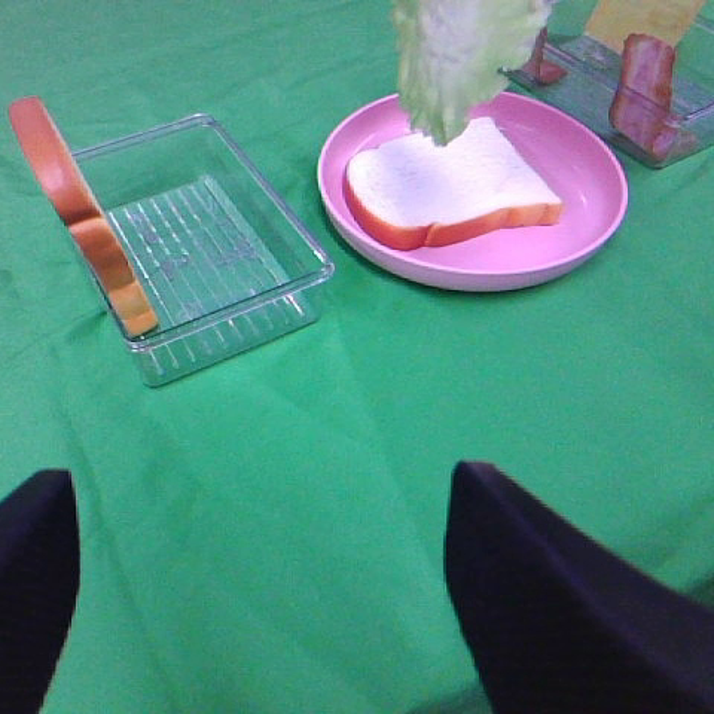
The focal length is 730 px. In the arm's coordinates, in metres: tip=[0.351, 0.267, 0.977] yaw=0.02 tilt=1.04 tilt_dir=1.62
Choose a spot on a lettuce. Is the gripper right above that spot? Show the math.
Lettuce: at (455, 43)
Spot straight below the gripper: below the image
Error right in the image ≈ 0.103 m
Error up in the image ≈ 0.316 m
Image right, in the arm's axes = (cos(yaw), sin(yaw)) = (cos(0.02), sin(0.02)) = (1.000, 0.020)
Image up, in the arm's axes = (-sin(yaw), cos(yaw)) = (-0.020, 1.000)
Move = error right × image right + error up × image up = 0.103 × (1.000, 0.020) + 0.316 × (-0.020, 1.000) = (0.097, 0.318) m
Goal = tip + move = (0.351, 0.267) + (0.097, 0.318) = (0.448, 0.585) m
Length of the move = √(0.097² + 0.318²) = 0.332 m
Lined up (within 0.02 m)? 0.332 ≥ 0.02, so no
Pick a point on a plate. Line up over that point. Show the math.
Plate: at (507, 259)
Spot straight below the gripper: below the image
Error right in the image ≈ 0.162 m
Error up in the image ≈ 0.293 m
Image right, in the arm's axes = (cos(yaw), sin(yaw)) = (cos(0.02), sin(0.02)) = (1.000, 0.020)
Image up, in the arm's axes = (-sin(yaw), cos(yaw)) = (-0.020, 1.000)
Move = error right × image right + error up × image up = 0.162 × (1.000, 0.020) + 0.293 × (-0.020, 1.000) = (0.156, 0.296) m
Goal = tip + move = (0.351, 0.267) + (0.156, 0.296) = (0.507, 0.563) m
Length of the move = √(0.156² + 0.296²) = 0.335 m
Lined up already (within 0.02 m)? 0.335 ≥ 0.02, so no
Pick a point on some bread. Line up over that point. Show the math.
Bread: at (415, 194)
Spot straight below the gripper: below the image
Error right in the image ≈ 0.104 m
Error up in the image ≈ 0.341 m
Image right, in the arm's axes = (cos(yaw), sin(yaw)) = (cos(0.02), sin(0.02)) = (1.000, 0.020)
Image up, in the arm's axes = (-sin(yaw), cos(yaw)) = (-0.020, 1.000)
Move = error right × image right + error up × image up = 0.104 × (1.000, 0.020) + 0.341 × (-0.020, 1.000) = (0.097, 0.343) m
Goal = tip + move = (0.351, 0.267) + (0.097, 0.343) = (0.448, 0.610) m
Length of the move = √(0.097² + 0.343²) = 0.356 m
Lined up already (within 0.02 m)? 0.356 ≥ 0.02, so no
